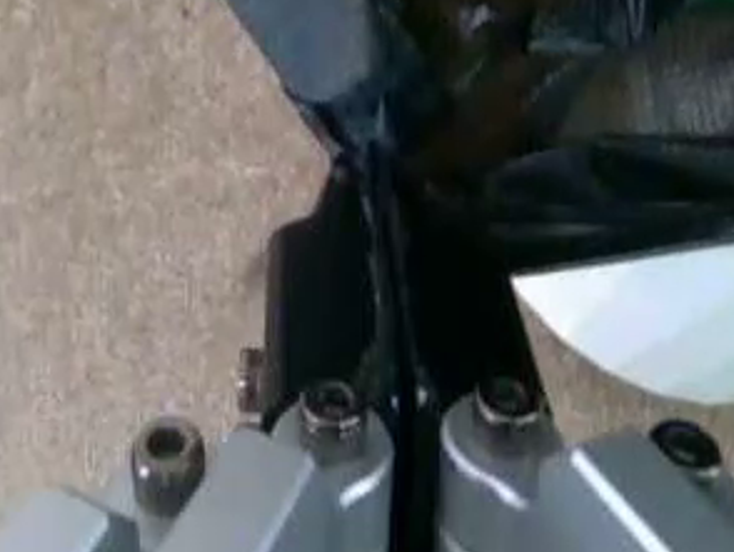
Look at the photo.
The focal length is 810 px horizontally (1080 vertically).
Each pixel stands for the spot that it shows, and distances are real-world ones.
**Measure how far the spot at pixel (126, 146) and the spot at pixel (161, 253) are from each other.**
Roughly 0.041 m.

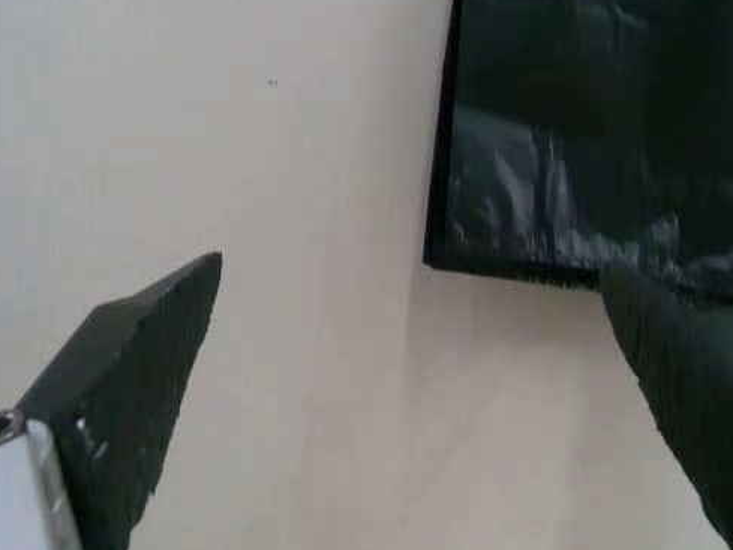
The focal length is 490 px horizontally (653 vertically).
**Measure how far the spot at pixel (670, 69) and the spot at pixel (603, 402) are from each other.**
Roughly 0.240 m.

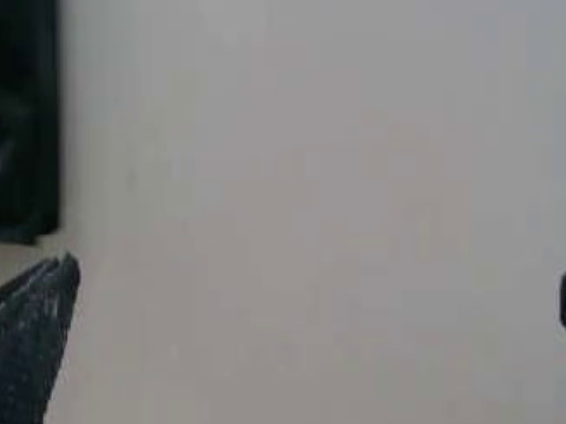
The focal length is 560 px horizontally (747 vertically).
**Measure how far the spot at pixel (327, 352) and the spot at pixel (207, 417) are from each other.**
Roughly 0.125 m.

